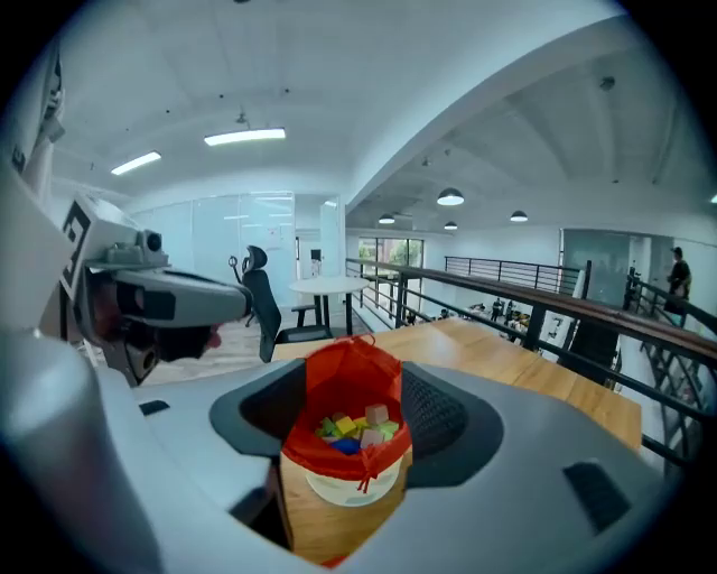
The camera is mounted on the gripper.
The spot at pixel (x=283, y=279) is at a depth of 347 cm.
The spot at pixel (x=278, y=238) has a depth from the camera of 329 cm.
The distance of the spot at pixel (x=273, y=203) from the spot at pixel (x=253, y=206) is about 43 cm.
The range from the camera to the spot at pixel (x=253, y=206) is 302 cm.
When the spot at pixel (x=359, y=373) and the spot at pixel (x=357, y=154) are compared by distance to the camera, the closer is the spot at pixel (x=359, y=373).
